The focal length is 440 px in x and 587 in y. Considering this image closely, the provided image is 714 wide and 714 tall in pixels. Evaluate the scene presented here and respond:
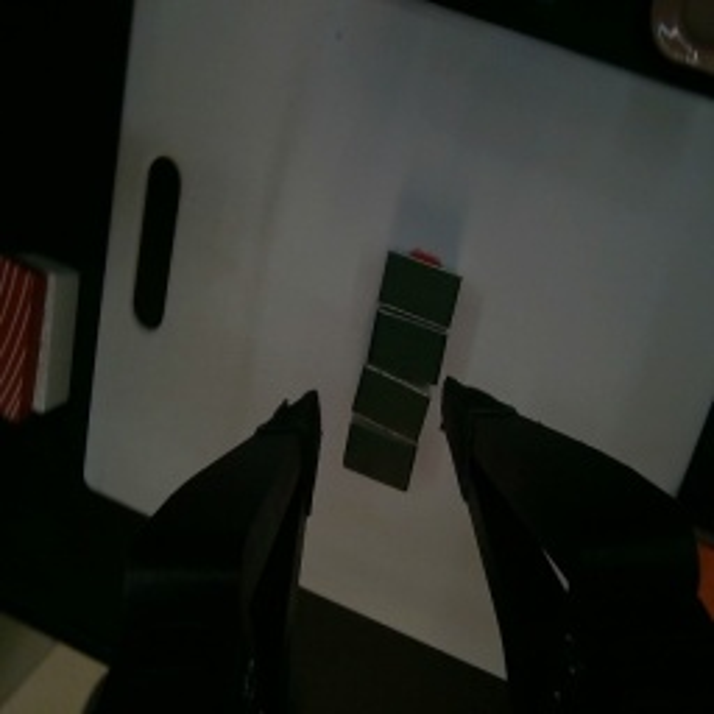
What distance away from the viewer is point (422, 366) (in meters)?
0.21

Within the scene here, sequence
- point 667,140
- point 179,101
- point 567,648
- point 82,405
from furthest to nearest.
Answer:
point 82,405 > point 179,101 > point 667,140 > point 567,648

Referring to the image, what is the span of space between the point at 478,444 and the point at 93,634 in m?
0.31

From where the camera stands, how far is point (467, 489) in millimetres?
125

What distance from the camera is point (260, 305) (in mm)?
248

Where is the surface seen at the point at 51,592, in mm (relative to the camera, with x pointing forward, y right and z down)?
(301, -215, 123)

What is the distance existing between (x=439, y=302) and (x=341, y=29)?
0.383ft

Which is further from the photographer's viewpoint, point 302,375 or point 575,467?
point 302,375

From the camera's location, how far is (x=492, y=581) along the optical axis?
0.360 feet

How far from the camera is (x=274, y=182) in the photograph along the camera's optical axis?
237 millimetres

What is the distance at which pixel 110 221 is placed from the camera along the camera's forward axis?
0.26 m

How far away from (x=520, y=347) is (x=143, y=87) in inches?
9.15

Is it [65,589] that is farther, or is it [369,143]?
[65,589]

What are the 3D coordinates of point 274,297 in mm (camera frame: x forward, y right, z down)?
(246, -48, -26)

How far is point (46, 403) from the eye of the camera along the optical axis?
26.3cm

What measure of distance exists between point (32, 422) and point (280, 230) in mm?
196

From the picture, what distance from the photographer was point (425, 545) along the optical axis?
0.25m

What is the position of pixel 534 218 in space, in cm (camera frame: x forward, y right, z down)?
(22.0, 8.8, -5.3)

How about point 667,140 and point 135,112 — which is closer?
point 667,140

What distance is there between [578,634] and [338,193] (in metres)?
0.20

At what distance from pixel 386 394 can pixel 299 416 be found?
0.339 ft

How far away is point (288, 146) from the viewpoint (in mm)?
233

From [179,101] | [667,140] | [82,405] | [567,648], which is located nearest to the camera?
[567,648]
